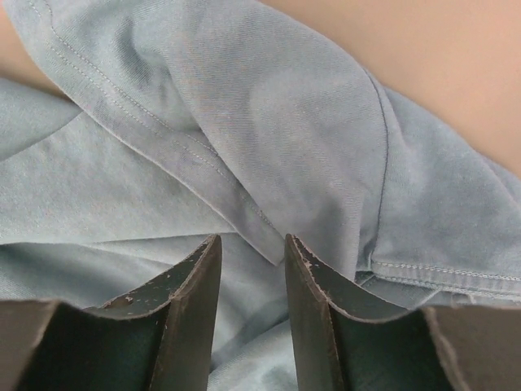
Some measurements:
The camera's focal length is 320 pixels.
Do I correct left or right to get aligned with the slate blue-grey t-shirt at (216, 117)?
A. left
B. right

A.

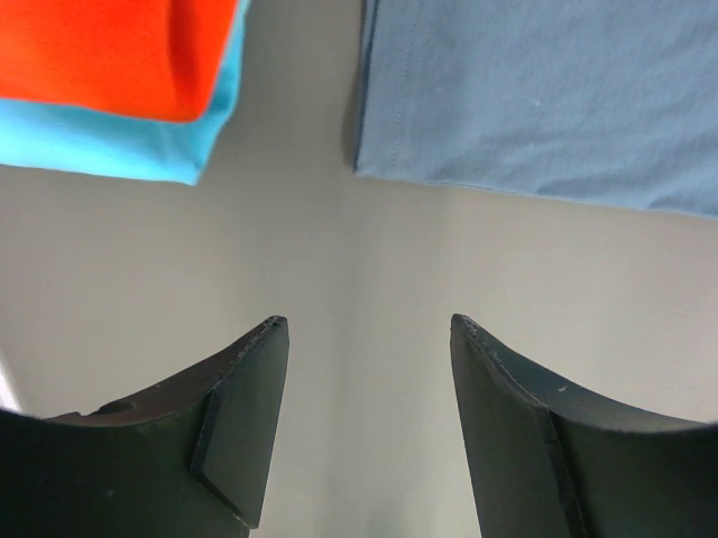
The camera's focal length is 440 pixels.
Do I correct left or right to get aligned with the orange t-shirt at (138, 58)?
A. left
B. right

A.

